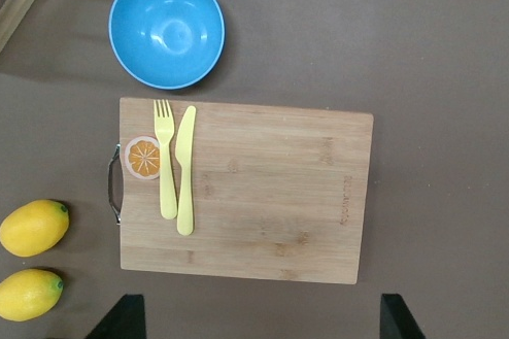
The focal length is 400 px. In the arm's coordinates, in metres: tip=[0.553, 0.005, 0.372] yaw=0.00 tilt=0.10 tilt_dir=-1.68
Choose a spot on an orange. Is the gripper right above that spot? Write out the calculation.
Orange: at (142, 149)
Where the gripper would land: (283, 146)
Gap right in the image ≈ -0.184 m
Gap up in the image ≈ 0.000 m
Image right, in the arm's axes = (cos(yaw), sin(yaw)) = (cos(0.00), sin(0.00)) = (1.000, 0.000)
Image up, in the arm's axes = (-sin(yaw), cos(yaw)) = (0.000, 1.000)
Move = gap right × image right + gap up × image up = -0.184 × (1.000, 0.000) + 0.000 × (0.000, 1.000) = (-0.184, 0.000) m
Goal = tip + move = (0.553, 0.005) + (-0.184, 0.000) = (0.369, 0.005) m
Distance to move = √((-0.184)² + 0.000²) = 0.184 m
Lined up (within 0.02 m)? 0.184 ≥ 0.02, so no
